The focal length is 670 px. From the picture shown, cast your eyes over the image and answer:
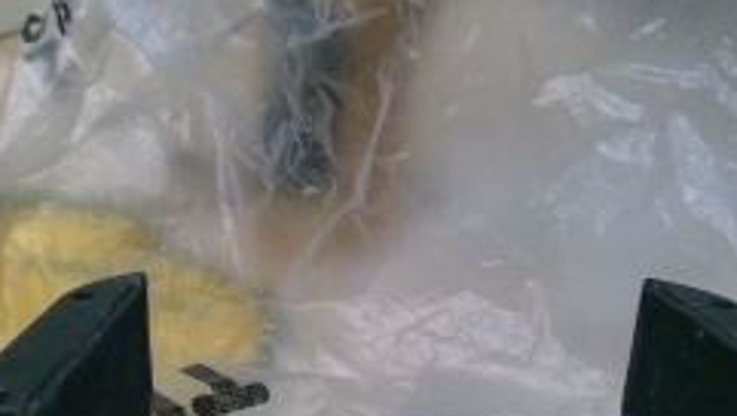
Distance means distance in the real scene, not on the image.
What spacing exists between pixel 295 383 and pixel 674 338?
0.134 metres

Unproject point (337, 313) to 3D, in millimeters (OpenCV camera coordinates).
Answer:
(-10, 36, 221)

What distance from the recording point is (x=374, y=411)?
194 millimetres

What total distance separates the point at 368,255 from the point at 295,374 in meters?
0.048

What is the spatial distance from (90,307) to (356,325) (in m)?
0.142

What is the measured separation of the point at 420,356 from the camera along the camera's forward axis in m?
0.209

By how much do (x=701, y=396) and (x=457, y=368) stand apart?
0.127 meters

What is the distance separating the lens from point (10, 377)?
64mm

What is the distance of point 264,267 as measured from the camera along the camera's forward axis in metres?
0.229

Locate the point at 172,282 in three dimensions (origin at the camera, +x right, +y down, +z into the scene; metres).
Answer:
(-0.066, 0.025, 0.218)

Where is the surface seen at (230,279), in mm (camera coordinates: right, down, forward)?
(-47, 25, 225)

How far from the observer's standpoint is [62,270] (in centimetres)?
19.5

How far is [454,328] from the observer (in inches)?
8.43

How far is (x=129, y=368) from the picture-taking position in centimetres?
8.5

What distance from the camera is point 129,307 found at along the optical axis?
8.7 cm

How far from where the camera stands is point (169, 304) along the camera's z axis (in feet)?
0.704
